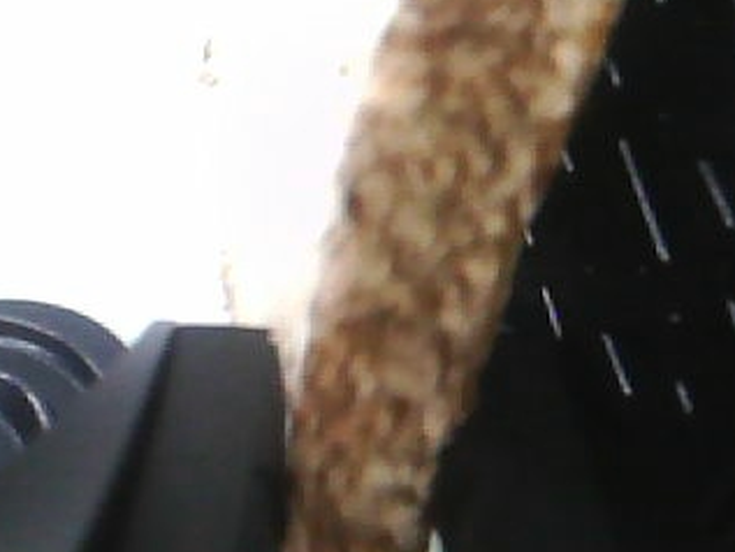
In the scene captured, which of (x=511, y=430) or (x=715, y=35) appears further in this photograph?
(x=715, y=35)

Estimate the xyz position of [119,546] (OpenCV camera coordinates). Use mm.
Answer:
(-18, 19, 84)

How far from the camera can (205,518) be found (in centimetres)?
8.7

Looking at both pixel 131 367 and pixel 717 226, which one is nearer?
pixel 131 367

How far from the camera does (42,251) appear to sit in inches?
18.23

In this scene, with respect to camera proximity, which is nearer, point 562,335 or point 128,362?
point 128,362

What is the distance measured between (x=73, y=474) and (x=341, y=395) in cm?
2.2

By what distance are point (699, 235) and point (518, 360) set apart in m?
0.04

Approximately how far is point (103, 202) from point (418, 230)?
34.6cm

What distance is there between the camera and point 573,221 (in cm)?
15.8

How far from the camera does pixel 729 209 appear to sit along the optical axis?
5.42 inches

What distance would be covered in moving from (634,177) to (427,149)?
0.233 ft

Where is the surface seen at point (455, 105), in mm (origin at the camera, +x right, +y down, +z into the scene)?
(7, -13, 84)

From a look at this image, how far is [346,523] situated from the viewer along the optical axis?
0.10 meters

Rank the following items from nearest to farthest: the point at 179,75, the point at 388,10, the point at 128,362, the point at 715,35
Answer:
the point at 388,10, the point at 128,362, the point at 715,35, the point at 179,75

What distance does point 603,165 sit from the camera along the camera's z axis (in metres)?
0.15

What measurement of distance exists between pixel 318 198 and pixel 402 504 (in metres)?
0.03

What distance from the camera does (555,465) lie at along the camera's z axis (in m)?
0.09

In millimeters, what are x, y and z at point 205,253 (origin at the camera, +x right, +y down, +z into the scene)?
(-50, -7, 353)

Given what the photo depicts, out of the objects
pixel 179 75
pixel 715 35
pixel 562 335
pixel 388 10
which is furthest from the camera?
pixel 179 75

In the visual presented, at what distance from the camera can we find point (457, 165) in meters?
0.09

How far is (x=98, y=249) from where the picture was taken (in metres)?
0.42

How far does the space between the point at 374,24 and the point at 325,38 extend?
0.02 metres
